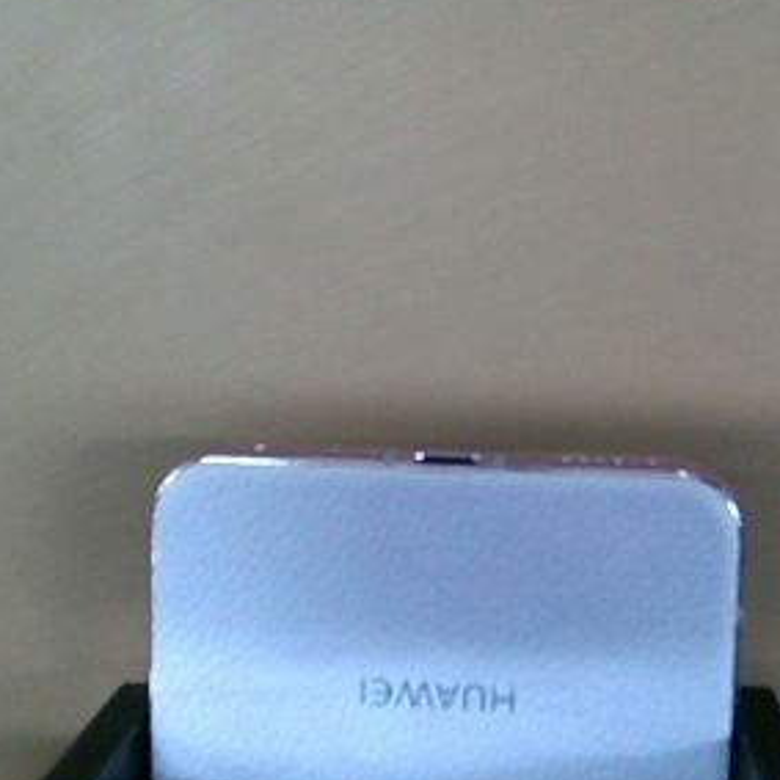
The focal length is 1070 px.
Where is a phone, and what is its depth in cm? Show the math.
Location: (447, 671)
Edge pixels: (151, 721), (733, 725)
Size in pixels = √((733 - 151)² + (725 - 721)²) = 582 px
Real size ≈ 7.3 cm
Depth = focal length × real size / size in pixels = 1070 × 7.3 / 582 = 13.4 cm
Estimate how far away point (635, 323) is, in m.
0.167
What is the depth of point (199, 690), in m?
0.133
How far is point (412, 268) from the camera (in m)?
0.163
